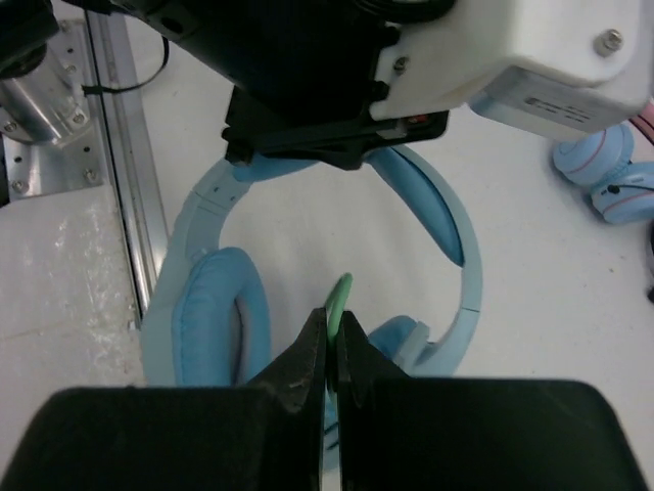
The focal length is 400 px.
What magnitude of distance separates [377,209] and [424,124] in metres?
0.306

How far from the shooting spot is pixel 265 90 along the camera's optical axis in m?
0.147

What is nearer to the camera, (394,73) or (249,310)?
(394,73)

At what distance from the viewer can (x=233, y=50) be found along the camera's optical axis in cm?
12.5

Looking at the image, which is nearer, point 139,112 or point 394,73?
point 394,73

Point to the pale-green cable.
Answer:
[336, 297]

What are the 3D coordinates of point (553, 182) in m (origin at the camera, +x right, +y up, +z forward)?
(0.280, 0.083, 0.505)

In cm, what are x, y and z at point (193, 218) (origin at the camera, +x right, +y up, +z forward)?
(-8.2, 1.8, 23.8)

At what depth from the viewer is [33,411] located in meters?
0.330

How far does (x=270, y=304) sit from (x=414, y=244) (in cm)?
16.9

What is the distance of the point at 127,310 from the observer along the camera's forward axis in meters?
0.365

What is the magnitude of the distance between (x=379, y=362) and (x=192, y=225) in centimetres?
17.9

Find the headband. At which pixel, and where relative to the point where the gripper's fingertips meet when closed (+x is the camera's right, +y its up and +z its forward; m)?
(450, 246), offset (0.064, 0.025, 0.063)

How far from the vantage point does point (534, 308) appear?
45.1 cm

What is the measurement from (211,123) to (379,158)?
278 mm

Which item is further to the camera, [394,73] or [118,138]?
[118,138]

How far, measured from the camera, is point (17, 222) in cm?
36.8

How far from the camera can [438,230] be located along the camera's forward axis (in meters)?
0.216

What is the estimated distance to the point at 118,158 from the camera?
40.6cm
